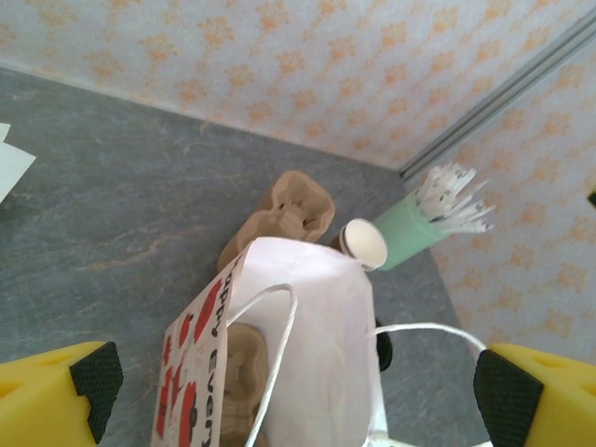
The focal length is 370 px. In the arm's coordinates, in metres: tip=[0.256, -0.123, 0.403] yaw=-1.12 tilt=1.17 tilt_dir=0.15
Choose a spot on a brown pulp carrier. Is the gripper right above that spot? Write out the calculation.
Brown pulp carrier: at (234, 372)
Where the gripper would land: below the image
Gap right in the image ≈ 0.147 m
Gap up in the image ≈ 0.090 m
Image right, in the arm's axes = (cos(yaw), sin(yaw)) = (cos(-1.12), sin(-1.12)) = (0.436, -0.900)
Image up, in the arm's axes = (-sin(yaw), cos(yaw)) = (0.900, 0.436)
Move = gap right * image right + gap up * image up = 0.147 * (0.436, -0.900) + 0.090 * (0.900, 0.436) = (0.145, -0.093) m
Target = tip + move = (0.256, -0.123) + (0.145, -0.093) = (0.401, -0.216) m
Length of the move = sqrt(0.145^2 + (-0.093)^2) = 0.172 m
Lined up (within 0.02 m)? 0.172 >= 0.02, so no
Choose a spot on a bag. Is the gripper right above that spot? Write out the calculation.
Bag: at (320, 345)
Where the gripper would land: below the image
Gap right in the image ≈ 0.167 m
Gap up in the image ≈ 0.087 m
Image right, in the arm's axes = (cos(yaw), sin(yaw)) = (cos(-1.12), sin(-1.12)) = (0.436, -0.900)
Image up, in the arm's axes = (-sin(yaw), cos(yaw)) = (0.900, 0.436)
Move = gap right * image right + gap up * image up = 0.167 * (0.436, -0.900) + 0.087 * (0.900, 0.436) = (0.151, -0.112) m
Target = tip + move = (0.256, -0.123) + (0.151, -0.112) = (0.407, -0.235) m
Length of the move = sqrt(0.151^2 + (-0.112)^2) = 0.188 m
Lined up (within 0.02 m)? 0.188 >= 0.02, so no
